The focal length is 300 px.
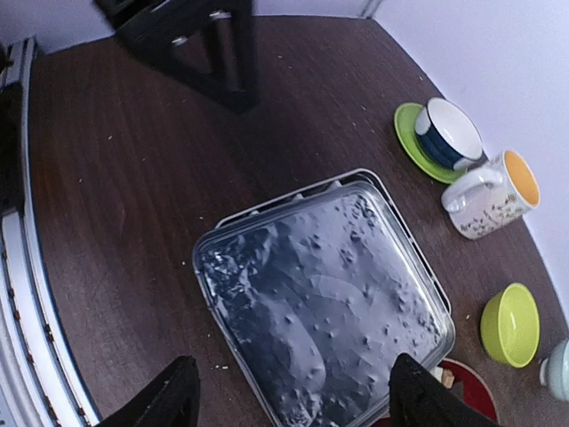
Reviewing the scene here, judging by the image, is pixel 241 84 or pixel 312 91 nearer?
pixel 241 84

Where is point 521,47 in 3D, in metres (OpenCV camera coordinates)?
(0.431, -0.304, 0.385)

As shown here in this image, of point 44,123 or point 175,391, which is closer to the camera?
point 175,391

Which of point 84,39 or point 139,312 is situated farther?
point 84,39

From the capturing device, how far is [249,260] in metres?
0.224

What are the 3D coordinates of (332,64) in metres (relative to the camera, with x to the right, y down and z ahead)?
(0.073, -0.245, 0.459)

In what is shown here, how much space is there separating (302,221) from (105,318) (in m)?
0.197

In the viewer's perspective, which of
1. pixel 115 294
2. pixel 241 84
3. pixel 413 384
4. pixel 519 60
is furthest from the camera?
pixel 519 60

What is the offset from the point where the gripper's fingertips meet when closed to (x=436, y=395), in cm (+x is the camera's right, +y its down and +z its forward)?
(3.7, -0.7, -3.0)

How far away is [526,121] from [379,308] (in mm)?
491

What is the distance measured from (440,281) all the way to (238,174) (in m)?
0.280

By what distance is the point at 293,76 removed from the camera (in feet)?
1.359

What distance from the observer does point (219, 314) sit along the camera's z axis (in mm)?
199

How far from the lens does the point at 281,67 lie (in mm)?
416

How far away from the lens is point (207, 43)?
0.183m

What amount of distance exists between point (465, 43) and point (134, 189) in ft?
2.107

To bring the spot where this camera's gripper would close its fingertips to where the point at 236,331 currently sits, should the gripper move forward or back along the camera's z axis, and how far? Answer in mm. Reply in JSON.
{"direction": "forward", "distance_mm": 107}

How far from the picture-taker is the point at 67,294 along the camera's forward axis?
21.5 cm

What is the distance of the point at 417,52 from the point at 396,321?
60.6 cm

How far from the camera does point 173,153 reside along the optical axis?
306 millimetres

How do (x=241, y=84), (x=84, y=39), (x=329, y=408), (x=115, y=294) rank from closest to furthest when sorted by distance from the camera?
(x=241, y=84), (x=329, y=408), (x=115, y=294), (x=84, y=39)

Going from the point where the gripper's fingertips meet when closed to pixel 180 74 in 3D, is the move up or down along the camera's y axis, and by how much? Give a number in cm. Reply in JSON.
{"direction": "up", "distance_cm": 12.0}

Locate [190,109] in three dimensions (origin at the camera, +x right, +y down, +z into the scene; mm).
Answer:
(-118, -122, 336)

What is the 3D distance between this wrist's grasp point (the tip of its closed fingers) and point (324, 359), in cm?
13.6

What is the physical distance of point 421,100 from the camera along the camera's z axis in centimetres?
50.2

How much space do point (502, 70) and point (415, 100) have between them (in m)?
0.202

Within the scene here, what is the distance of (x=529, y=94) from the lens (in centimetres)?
41.0
